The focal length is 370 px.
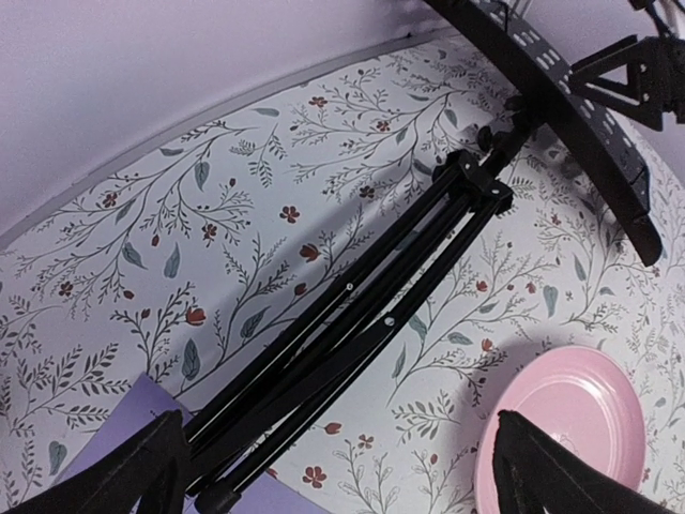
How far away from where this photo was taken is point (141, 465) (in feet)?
0.220

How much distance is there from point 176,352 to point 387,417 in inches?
6.57

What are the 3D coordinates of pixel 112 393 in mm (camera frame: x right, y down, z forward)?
(-174, 109, 229)

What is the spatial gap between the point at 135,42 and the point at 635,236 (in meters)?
0.519

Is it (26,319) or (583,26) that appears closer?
(26,319)

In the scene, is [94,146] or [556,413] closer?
[556,413]

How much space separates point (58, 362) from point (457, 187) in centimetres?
36.3

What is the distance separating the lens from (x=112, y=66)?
25.4 centimetres

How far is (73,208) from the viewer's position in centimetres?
28.7

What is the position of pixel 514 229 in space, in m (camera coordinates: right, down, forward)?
(0.176, -0.023, 0.338)

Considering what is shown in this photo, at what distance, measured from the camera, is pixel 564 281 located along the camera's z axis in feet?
1.055

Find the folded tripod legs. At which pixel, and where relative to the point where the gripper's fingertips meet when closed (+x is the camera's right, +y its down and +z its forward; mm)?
(353, 322), offset (9, -8, 128)

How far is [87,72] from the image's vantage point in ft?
0.784

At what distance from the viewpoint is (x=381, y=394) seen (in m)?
0.259

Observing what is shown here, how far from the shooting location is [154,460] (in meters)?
0.073

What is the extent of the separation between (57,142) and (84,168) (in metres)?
0.049

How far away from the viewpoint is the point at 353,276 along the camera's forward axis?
23.2 centimetres

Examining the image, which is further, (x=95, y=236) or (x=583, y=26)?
(x=583, y=26)
